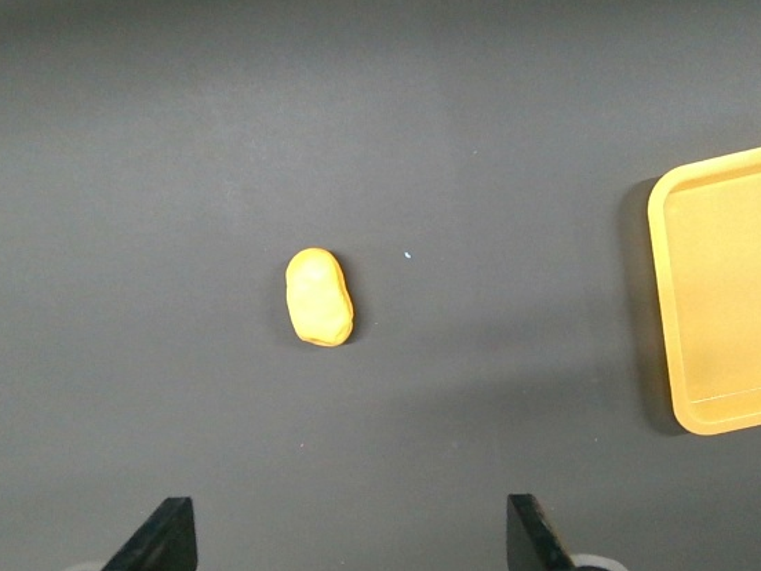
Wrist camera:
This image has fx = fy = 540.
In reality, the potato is 58 millimetres wide.
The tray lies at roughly 519 millimetres from the camera.
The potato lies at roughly 479 millimetres from the camera.
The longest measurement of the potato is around 93 millimetres.
